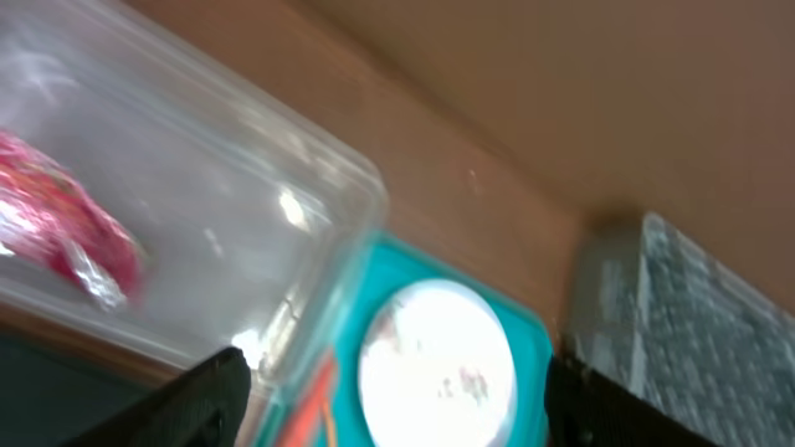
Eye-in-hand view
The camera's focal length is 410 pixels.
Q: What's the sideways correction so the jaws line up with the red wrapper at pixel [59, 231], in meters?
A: Left: 0.246 m.
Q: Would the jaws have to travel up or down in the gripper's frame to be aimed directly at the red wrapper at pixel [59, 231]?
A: Down.
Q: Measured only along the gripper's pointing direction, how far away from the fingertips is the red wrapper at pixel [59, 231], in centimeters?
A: 18.6 cm.
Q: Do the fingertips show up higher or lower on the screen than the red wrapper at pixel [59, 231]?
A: Lower.
